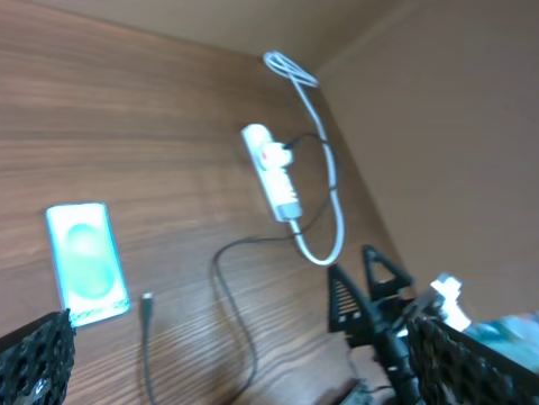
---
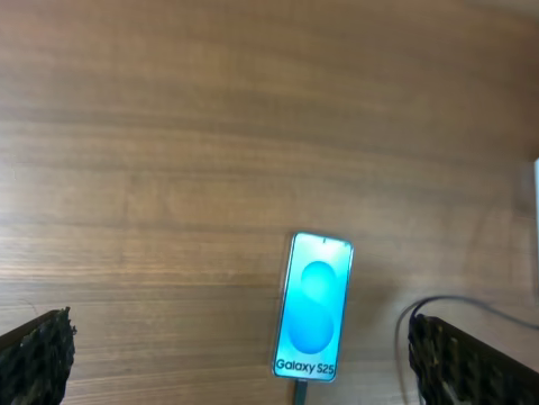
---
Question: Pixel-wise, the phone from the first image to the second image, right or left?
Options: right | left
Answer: right

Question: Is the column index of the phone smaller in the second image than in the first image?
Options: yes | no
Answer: no

